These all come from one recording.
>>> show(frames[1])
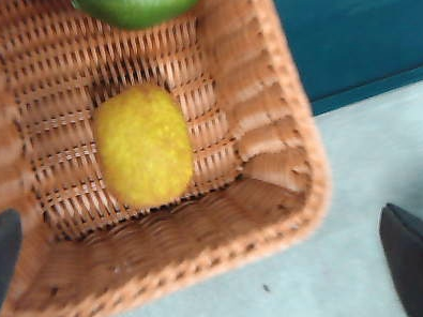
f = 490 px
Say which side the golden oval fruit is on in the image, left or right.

left

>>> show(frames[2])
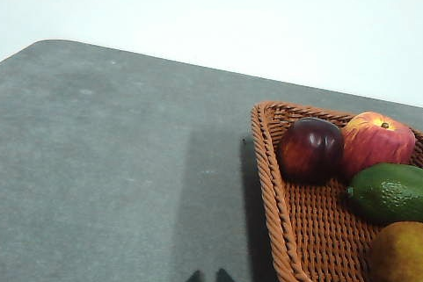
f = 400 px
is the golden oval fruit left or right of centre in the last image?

right

